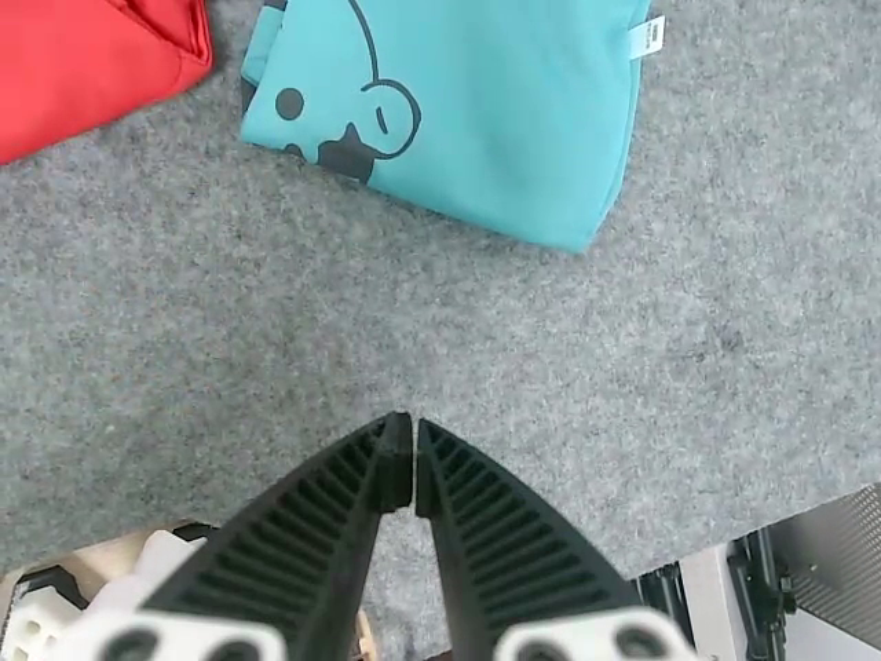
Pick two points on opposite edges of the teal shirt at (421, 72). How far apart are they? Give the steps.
Real size: about 15.2 cm
Edge pixels: (255, 25), (632, 133)
Apparent size = sqrt((632 - 255)^2 + (133 - 25)^2) = 392 px
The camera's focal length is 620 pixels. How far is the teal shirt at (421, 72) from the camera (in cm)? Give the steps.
Distance from the camera = focal length * real size / apparent size = 620 * 15.2 / 392 = 24.0 cm
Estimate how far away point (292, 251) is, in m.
0.25
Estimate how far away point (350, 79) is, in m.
0.23
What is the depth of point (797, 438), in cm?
32.2
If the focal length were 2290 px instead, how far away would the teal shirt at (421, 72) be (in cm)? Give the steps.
Distance from the camera = focal length * real size / apparent size = 2290 * 15.2 / 392 = 88.8 cm
